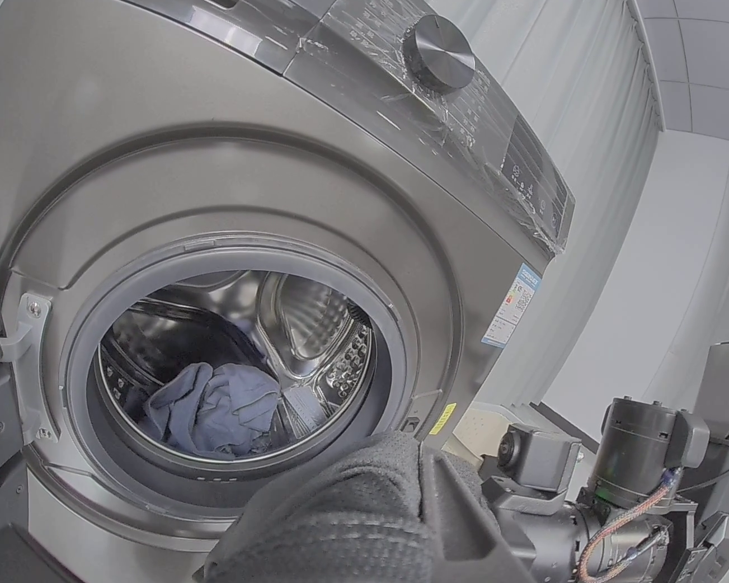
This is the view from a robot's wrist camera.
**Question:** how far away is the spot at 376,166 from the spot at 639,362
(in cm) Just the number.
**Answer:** 254.1

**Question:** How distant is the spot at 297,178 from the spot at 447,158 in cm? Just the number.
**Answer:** 12.0

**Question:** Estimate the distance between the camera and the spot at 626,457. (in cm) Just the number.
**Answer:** 10.7

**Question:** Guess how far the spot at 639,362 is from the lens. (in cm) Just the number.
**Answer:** 156.4

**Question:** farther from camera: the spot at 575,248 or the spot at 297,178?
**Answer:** spot at 575,248

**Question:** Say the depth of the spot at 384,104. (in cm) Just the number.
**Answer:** 17.9

